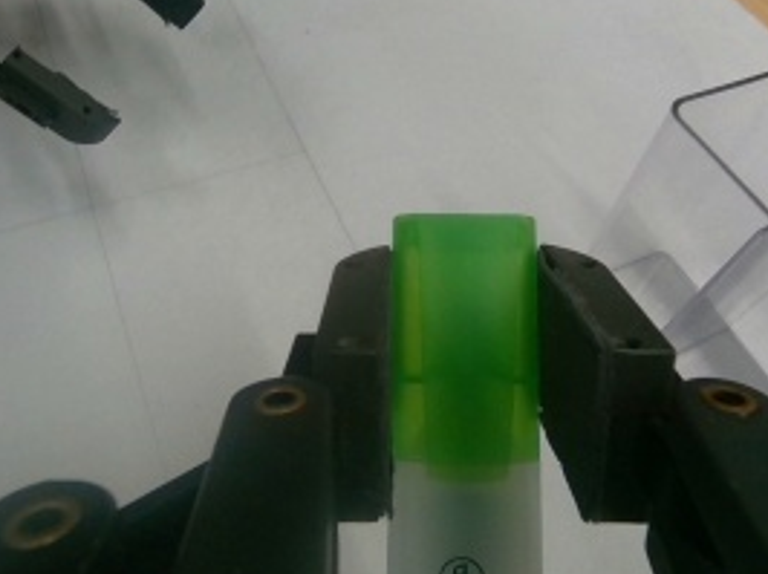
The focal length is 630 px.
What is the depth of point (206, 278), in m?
0.243
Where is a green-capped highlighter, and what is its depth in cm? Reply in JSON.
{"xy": [466, 491], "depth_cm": 7.9}
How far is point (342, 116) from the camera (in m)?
0.298
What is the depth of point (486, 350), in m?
0.083
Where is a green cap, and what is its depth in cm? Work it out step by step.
Position in the image: (463, 255)
Endpoints: (466, 217), (466, 477)
Apparent size = 477 − 217 = 260 px
Real size ≈ 3.4 cm
Distance = focal length × real size / apparent size = 630 × 3.4 / 260 = 8.2 cm
